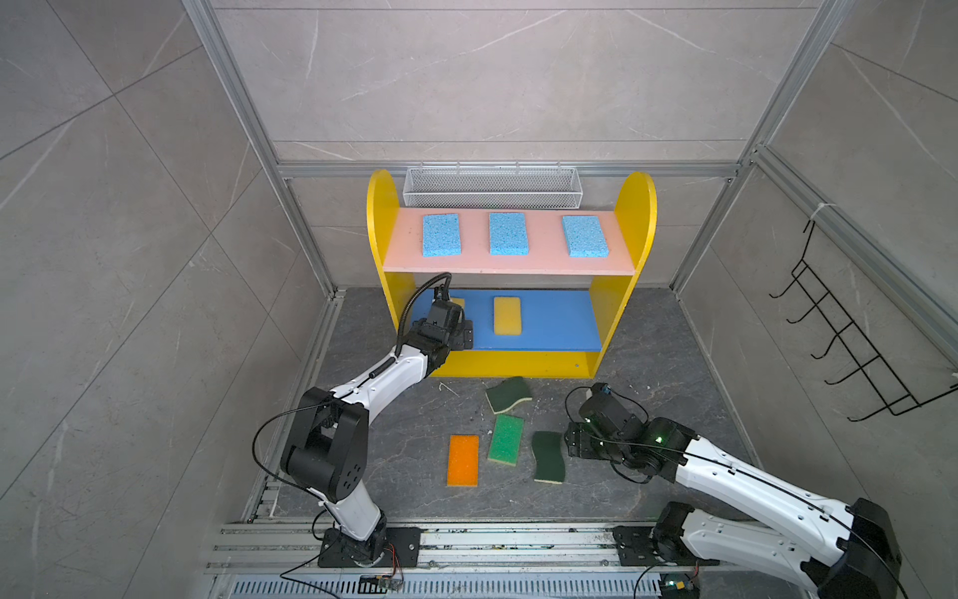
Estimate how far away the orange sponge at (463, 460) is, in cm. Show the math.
Actual size ≈ 11.2 cm
Edges: (462, 486), (464, 435)
Apparent size = √((464 - 462)² + (486 - 435)²) = 51 px
Focal length ≈ 360 px
Distance = focal length × actual size / apparent size = 360 × 11.2 / 51 = 79.1 cm
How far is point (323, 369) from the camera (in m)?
1.032
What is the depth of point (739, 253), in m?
0.984
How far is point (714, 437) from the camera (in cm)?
90.3
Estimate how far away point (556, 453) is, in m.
0.863
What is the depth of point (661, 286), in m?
1.269
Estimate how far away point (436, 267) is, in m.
0.700
